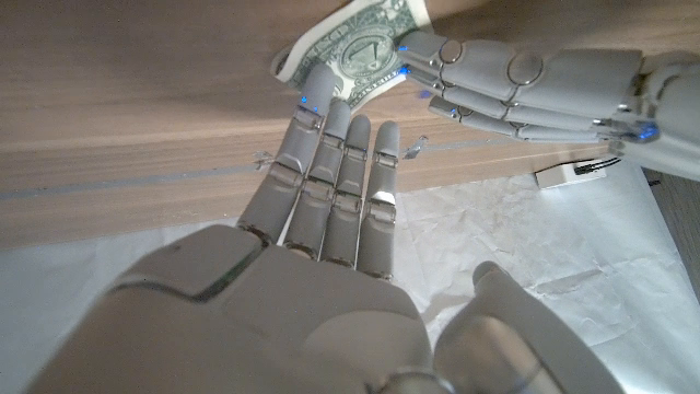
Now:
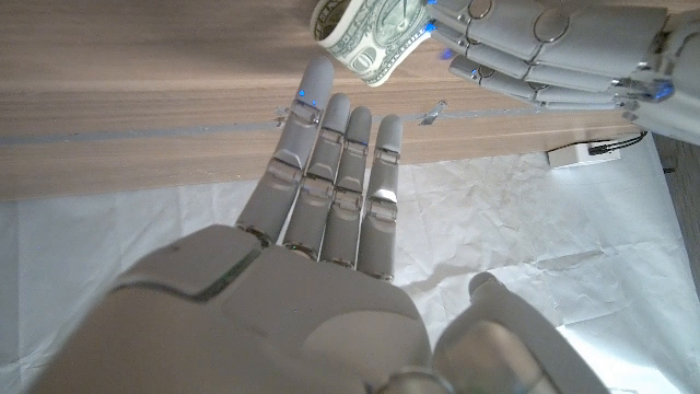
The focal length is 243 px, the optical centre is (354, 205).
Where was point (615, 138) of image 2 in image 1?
[598, 157]
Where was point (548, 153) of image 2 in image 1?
[536, 174]
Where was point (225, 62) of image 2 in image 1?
[196, 116]
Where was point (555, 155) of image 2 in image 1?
[542, 176]
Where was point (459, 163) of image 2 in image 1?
[449, 189]
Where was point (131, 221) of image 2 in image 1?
[112, 267]
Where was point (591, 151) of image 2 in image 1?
[577, 171]
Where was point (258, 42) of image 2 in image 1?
[227, 96]
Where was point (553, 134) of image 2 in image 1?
[539, 157]
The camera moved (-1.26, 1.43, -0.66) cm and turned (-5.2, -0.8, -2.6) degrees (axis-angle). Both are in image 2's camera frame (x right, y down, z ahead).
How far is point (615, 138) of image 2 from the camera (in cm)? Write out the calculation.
Same point in image 1: (598, 157)
Lens distortion: small
Corrected for the turn = (598, 157) rotated by (5.2, 0.8, 2.6) degrees = (613, 144)
Parallax in y = 144 - 138 = 6 px, too small to triangulate
Estimated depth: about 57.5 cm
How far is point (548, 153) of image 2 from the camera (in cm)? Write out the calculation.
Same point in image 1: (536, 174)
Lens distortion: small
Corrected for the turn = (536, 174) rotated by (5.2, 0.8, 2.6) degrees = (546, 159)
Parallax in y = 159 - 153 = 6 px, too small to triangulate
Estimated depth: about 62.8 cm
